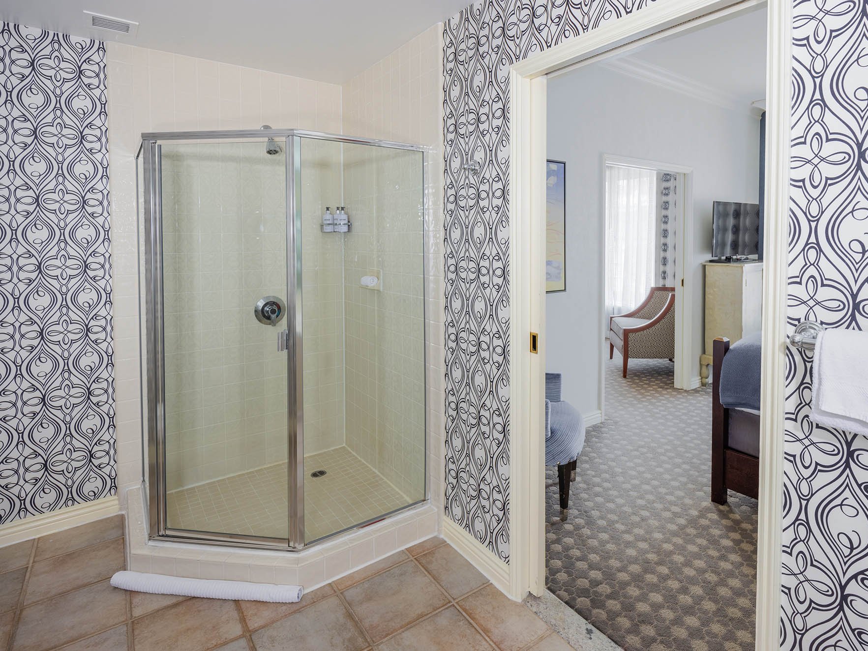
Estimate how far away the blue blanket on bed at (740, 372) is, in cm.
258.4
